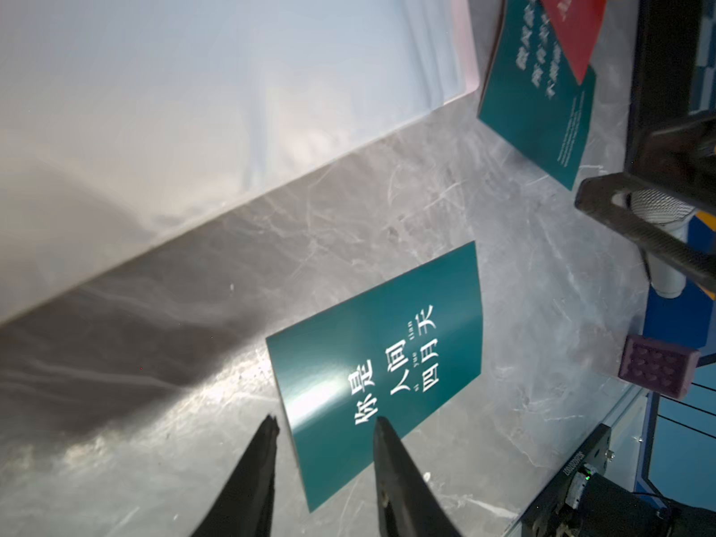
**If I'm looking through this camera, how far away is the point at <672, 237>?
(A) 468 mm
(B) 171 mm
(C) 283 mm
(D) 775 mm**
(B)

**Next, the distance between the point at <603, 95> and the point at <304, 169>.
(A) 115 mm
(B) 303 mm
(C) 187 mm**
(B)

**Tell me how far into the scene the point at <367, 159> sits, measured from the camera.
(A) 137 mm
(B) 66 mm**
(A)

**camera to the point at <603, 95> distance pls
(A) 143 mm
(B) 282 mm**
(B)

